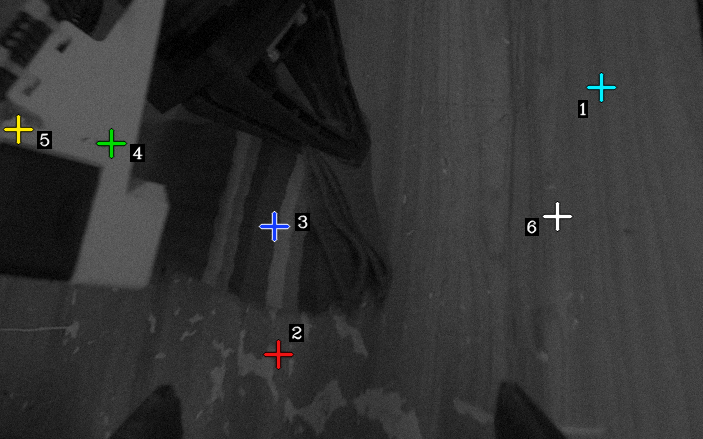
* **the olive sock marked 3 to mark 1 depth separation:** 51 millimetres
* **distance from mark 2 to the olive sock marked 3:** 59 millimetres
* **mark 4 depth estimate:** 116 millimetres
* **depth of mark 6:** 172 millimetres
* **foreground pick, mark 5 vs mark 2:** mark 5
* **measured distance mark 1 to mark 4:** 183 millimetres
